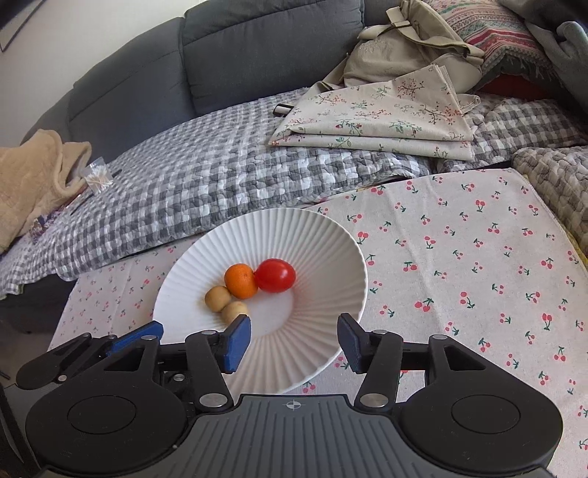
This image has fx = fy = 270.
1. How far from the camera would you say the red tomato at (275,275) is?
26.3 cm
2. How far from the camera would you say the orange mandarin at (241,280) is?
26.4 cm
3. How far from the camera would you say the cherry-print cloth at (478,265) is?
23.3 cm
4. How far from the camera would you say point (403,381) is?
18.9 cm
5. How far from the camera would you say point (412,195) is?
30.7 cm
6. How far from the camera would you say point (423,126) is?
33.0 cm
